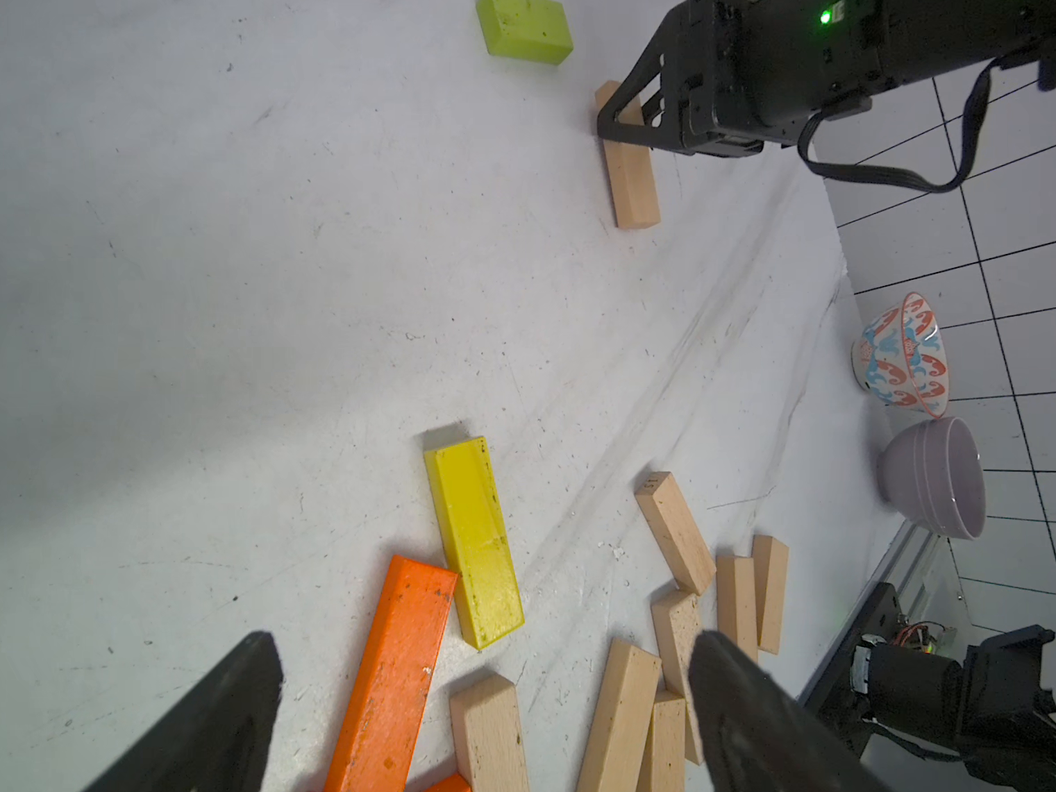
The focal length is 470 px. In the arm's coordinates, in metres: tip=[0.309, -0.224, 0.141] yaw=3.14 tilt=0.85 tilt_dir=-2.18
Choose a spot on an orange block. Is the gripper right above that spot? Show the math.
Orange block: at (384, 717)
Where the gripper would land: (316, 567)
Error right in the picture ~ 0.026 m
Error up in the picture ~ -0.055 m
Picture right, in the arm's axes = (cos(yaw), sin(yaw)) = (cos(3.14), sin(3.14)) = (-1.000, 0.002)
Picture up, in the arm's axes = (-sin(yaw), cos(yaw)) = (-0.002, -1.000)
Move = error right * picture right + error up * picture up = 0.026 * (-1.000, 0.002) + (-0.055) * (-0.002, -1.000) = (-0.026, 0.055) m
New position = tip + move = (0.309, -0.224) + (-0.026, 0.055) = (0.283, -0.169) m
Length of the move = sqrt((-0.026)**2 + 0.055**2) = 0.061 m
Lined up (within 0.02 m)? 0.061 >= 0.02, so no
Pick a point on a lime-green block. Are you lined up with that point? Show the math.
Lime-green block: at (523, 23)
Where the gripper would land: (316, 567)
Error right in the picture ~ 0.097 m
Error up in the picture ~ 0.284 m
Picture right, in the arm's axes = (cos(yaw), sin(yaw)) = (cos(3.14), sin(3.14)) = (-1.000, 0.002)
Picture up, in the arm's axes = (-sin(yaw), cos(yaw)) = (-0.002, -1.000)
Move = error right * picture right + error up * picture up = 0.097 * (-1.000, 0.002) + 0.284 * (-0.002, -1.000) = (-0.098, -0.284) m
New position = tip + move = (0.309, -0.224) + (-0.098, -0.284) = (0.211, -0.508) m
Length of the move = sqrt((-0.098)**2 + (-0.284)**2) = 0.300 m
Lined up (within 0.02 m)? 0.300 >= 0.02, so no
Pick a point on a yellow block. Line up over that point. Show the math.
Yellow block: at (490, 613)
Where the gripper would land: (316, 567)
Error right in the picture ~ 0.078 m
Error up in the picture ~ -0.024 m
Picture right, in the arm's axes = (cos(yaw), sin(yaw)) = (cos(3.14), sin(3.14)) = (-1.000, 0.002)
Picture up, in the arm's axes = (-sin(yaw), cos(yaw)) = (-0.002, -1.000)
Move = error right * picture right + error up * picture up = 0.078 * (-1.000, 0.002) + (-0.024) * (-0.002, -1.000) = (-0.078, 0.024) m
New position = tip + move = (0.309, -0.224) + (-0.078, 0.024) = (0.231, -0.200) m
Length of the move = sqrt((-0.078)**2 + 0.024**2) = 0.082 m
Lined up before moving (within 0.02 m)? 0.082 >= 0.02, so no
